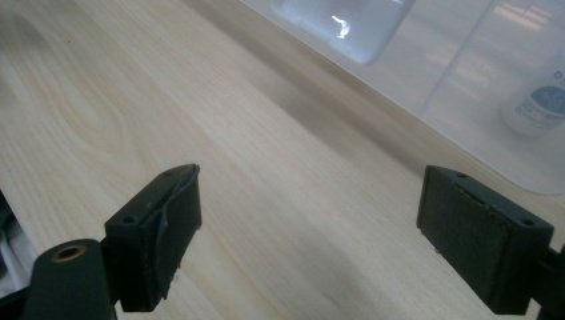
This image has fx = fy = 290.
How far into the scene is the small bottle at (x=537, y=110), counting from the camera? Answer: About 6.6 inches.
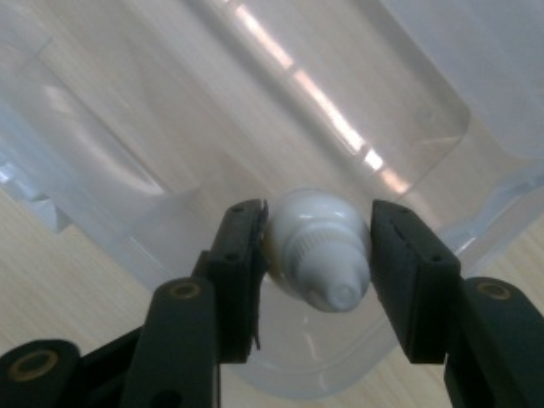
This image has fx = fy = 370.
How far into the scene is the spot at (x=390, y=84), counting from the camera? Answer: About 8.8 inches.
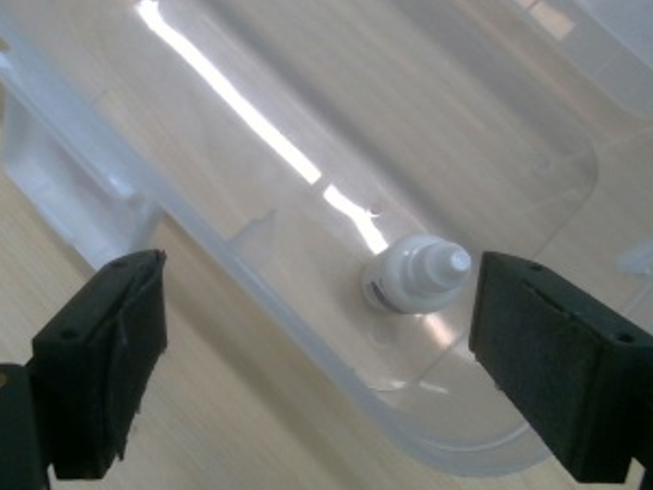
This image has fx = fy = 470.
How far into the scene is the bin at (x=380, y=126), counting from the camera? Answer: About 9.7 inches.
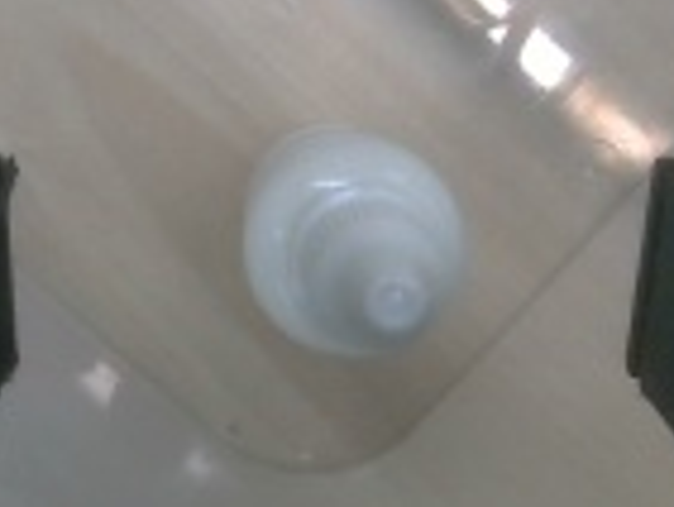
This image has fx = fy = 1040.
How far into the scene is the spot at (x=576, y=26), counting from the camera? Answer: About 7.7 inches.
